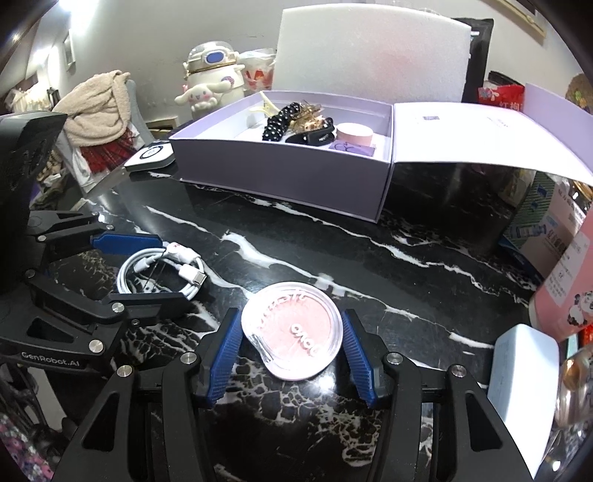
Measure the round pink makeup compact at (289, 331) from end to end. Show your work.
Real span ~ 4.8 cm
Endpoints: (259, 352), (333, 302)
Apparent span = sqrt((333 - 259)**2 + (352 - 302)**2) = 89 px
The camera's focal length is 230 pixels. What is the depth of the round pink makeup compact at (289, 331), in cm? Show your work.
Distance = focal length * real span / apparent span = 230 * 4.8 / 89 = 12.4 cm
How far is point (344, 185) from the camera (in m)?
0.17
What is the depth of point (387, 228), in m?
0.18
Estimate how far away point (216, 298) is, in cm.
14.5
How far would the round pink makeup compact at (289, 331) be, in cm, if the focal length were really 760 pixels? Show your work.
Distance = focal length * real span / apparent span = 760 * 4.8 / 89 = 41.0 cm
